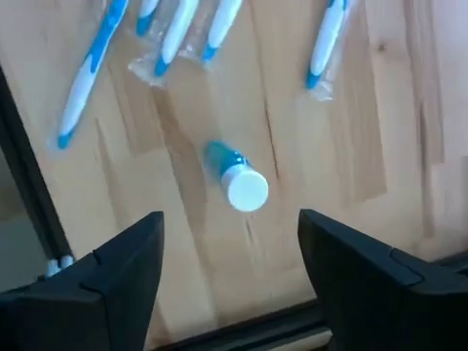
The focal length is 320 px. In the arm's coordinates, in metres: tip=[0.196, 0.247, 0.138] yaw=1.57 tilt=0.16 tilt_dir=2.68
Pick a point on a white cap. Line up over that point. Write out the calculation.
White cap: at (237, 180)
Going straight down, the gripper lands at: (207, 158)
Gap right in the image: about 0.010 m
Gap up in the image: about 0.000 m
Image right, in the arm's axes = (cos(yaw), sin(yaw)) = (cos(1.57), sin(1.57)) = (0.001, 1.000)
Image up, in the arm's axes = (-sin(yaw), cos(yaw)) = (-1.000, 0.001)
Move = gap right * image right + gap up * image up = 0.010 * (0.001, 1.000) + 0.000 * (-1.000, 0.001) = (0.000, 0.010) m
Goal = tip + move = (0.196, 0.247) + (0.000, 0.010) = (0.196, 0.257) m
Length of the move = sqrt(0.000^2 + 0.010^2) = 0.010 m
Lined up to begin with (within 0.02 m)? 0.010 < 0.02, so yes
